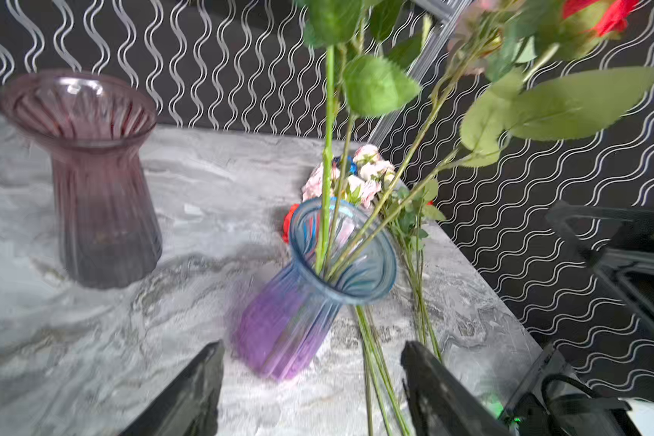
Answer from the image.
To point right at the maroon vase seen at <81, 113>, I need to shift 21.0 cm to the left and 6.2 cm up.
Along the gripper's pointing direction, the blue-to-purple vase seen at <287, 318> lies ahead of the fingertips by 11.7 cm.
The side-to-side move that centers the gripper on the blue-to-purple vase seen at <287, 318> is 2.8 cm to the left.
